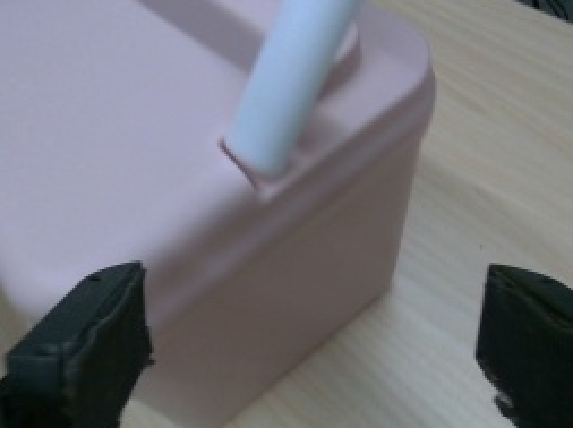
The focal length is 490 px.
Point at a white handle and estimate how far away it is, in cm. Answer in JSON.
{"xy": [288, 98], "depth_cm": 13.4}
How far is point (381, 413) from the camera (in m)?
0.242
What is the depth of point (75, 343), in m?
0.068
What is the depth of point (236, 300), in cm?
17.3
